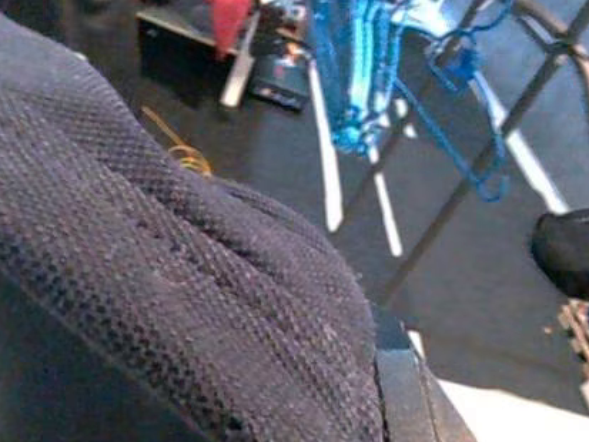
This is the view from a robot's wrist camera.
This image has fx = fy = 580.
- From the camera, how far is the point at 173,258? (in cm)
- ~6.4 centimetres
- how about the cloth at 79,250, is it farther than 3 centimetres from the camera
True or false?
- True
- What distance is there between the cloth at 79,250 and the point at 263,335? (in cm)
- ~2.1 centimetres
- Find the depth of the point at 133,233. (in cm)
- ~6.3 centimetres
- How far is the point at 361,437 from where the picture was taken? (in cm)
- ~6.5 centimetres
